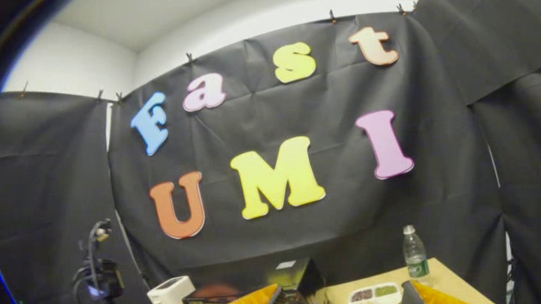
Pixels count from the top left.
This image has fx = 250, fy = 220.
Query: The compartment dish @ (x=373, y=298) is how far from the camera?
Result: 52.2 centimetres
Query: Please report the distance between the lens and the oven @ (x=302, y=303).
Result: 41.4 centimetres
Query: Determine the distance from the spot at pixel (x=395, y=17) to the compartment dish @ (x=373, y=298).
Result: 148.1 centimetres
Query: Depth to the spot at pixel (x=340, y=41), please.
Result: 105.8 centimetres
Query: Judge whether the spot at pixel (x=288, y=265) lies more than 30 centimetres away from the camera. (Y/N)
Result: Y
